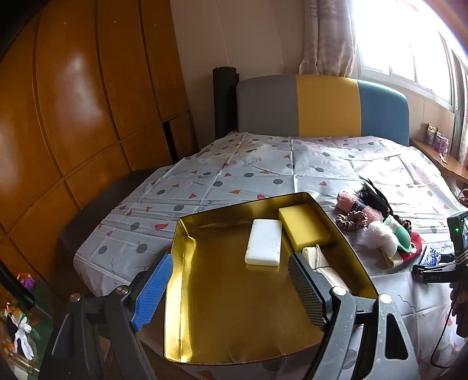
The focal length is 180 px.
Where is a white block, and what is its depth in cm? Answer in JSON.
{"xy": [263, 247], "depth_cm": 29.4}
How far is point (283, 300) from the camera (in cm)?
23.4
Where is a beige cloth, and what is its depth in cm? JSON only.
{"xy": [314, 256], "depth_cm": 25.2}
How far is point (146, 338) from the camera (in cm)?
20.9
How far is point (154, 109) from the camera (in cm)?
100.7
